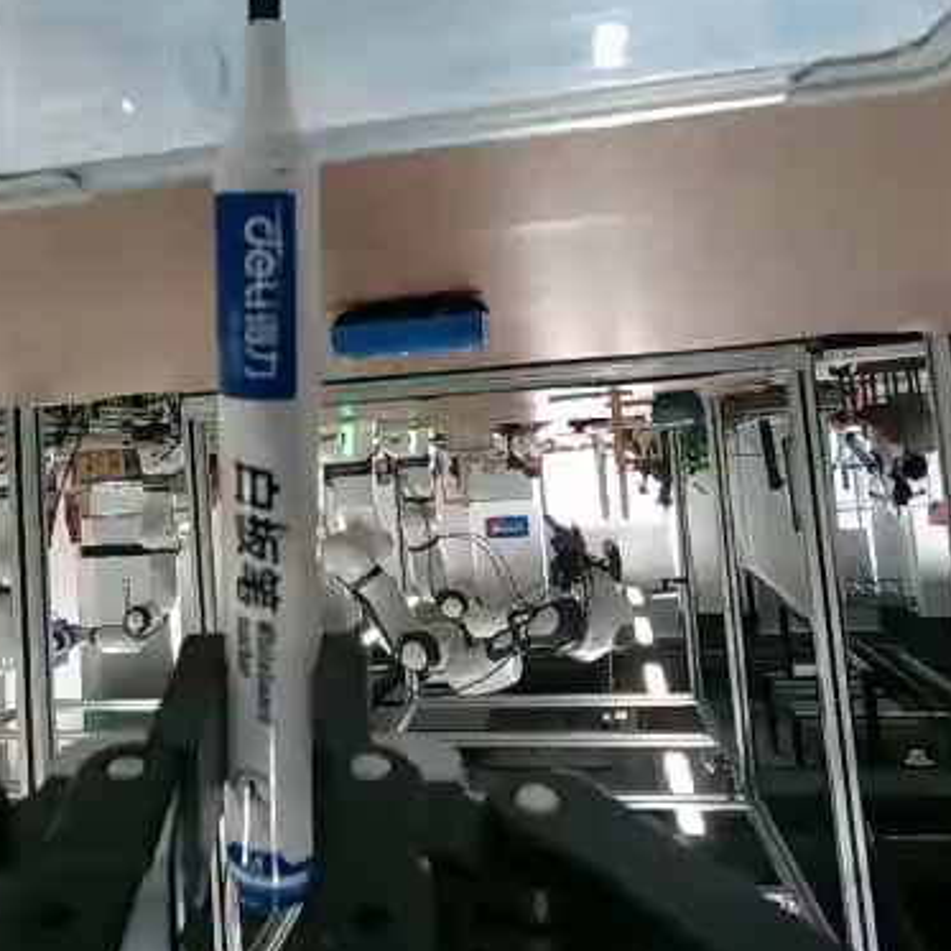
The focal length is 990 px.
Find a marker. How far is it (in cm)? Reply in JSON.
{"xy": [266, 200], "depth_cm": 12.8}
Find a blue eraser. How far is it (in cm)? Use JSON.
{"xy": [442, 325], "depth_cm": 66.2}
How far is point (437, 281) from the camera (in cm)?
60.0
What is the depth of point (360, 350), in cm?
69.6
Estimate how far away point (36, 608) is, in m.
1.380
